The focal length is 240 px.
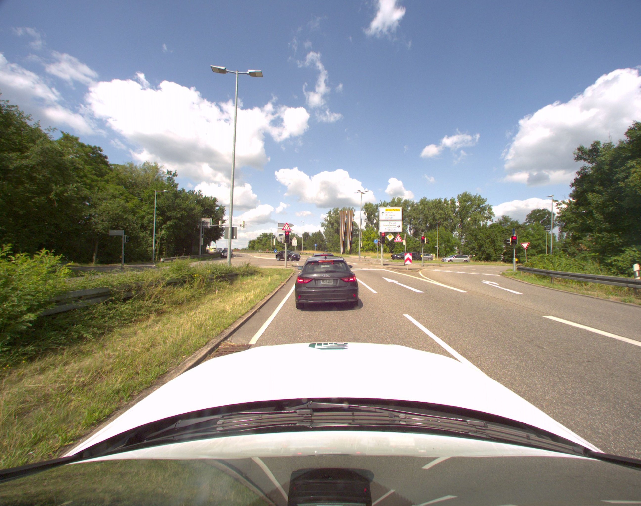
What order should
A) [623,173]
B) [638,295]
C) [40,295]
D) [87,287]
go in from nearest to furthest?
[40,295]
[87,287]
[638,295]
[623,173]

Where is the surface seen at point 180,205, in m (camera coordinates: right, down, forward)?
(-19.73, -6.24, 32.68)

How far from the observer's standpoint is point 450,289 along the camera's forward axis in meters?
9.48

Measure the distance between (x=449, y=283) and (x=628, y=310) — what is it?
5342 mm

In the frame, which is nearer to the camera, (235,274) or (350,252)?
(235,274)

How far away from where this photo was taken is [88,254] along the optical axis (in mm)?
23121

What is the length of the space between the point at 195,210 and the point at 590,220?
4952 cm

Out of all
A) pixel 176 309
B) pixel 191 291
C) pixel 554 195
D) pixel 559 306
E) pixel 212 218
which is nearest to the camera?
pixel 176 309

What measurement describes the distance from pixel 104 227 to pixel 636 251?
39.3 meters

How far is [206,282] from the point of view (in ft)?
25.4

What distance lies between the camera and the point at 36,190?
46.6ft

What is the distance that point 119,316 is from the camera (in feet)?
14.2

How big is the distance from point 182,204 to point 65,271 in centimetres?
3380

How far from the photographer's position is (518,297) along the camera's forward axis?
8.21m

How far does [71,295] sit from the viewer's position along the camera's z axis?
3876 millimetres

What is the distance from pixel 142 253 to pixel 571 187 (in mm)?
45000

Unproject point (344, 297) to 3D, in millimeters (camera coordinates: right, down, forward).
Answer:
(492, 1169, 6142)

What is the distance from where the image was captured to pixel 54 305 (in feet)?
10.6

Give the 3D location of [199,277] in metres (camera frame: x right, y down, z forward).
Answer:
(-3.88, 0.78, 7.45)

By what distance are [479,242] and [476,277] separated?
7308 cm

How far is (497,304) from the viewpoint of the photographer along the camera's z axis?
688 centimetres

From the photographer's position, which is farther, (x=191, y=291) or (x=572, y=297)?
(x=572, y=297)

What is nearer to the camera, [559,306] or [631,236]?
[559,306]
